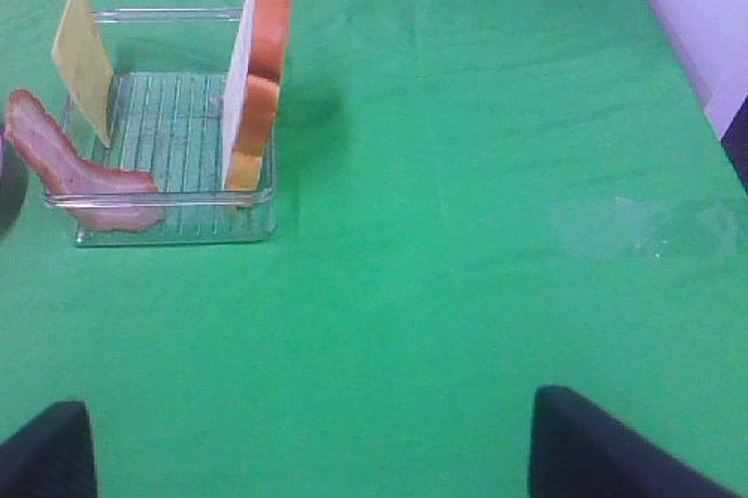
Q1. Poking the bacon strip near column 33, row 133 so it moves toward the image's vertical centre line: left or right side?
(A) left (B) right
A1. (A) left

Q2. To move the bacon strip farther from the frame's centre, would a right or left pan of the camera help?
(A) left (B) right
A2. (B) right

